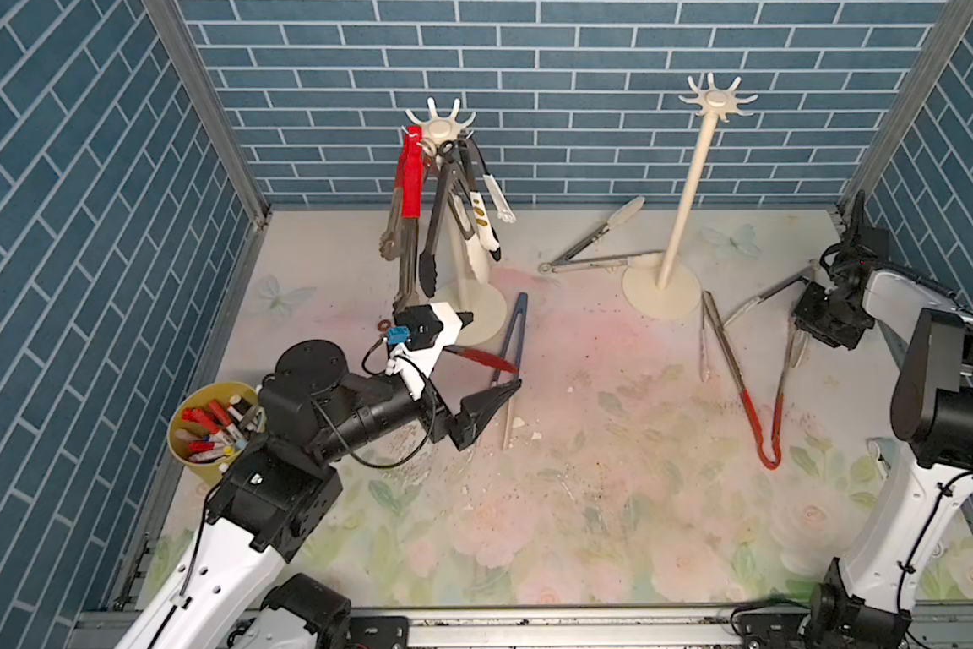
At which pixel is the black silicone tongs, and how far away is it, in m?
(457, 162), 0.759 m
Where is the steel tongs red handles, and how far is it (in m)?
(715, 316), 1.057 m
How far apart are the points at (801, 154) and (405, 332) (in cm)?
93.3
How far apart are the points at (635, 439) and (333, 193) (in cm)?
75.7
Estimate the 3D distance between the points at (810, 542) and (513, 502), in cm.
40.8
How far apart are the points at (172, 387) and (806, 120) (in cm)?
116.0
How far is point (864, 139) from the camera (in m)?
1.152
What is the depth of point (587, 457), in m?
0.913
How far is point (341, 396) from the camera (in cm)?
52.2
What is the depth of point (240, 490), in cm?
50.9
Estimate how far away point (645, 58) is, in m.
1.017
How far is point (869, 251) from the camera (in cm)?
84.1
